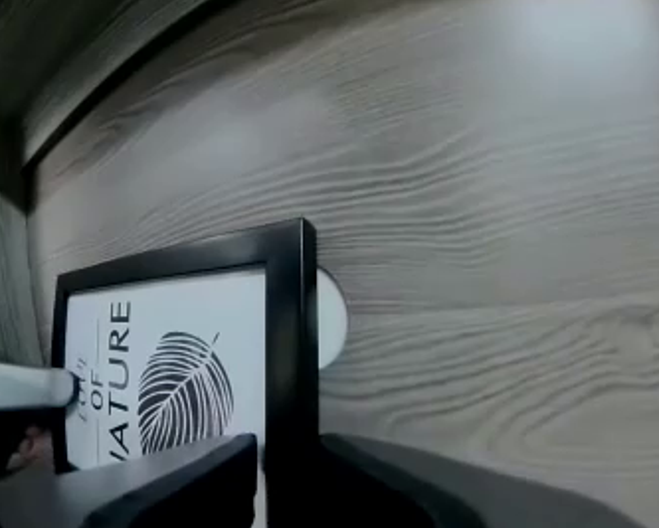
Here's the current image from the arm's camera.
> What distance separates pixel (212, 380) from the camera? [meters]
0.110 m
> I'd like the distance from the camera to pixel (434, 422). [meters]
0.101 m
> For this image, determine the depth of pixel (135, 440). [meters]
0.118 m
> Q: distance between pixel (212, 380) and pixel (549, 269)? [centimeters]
13.0 cm
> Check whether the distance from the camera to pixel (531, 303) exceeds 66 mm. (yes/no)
Yes
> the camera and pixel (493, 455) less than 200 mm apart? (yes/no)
Yes
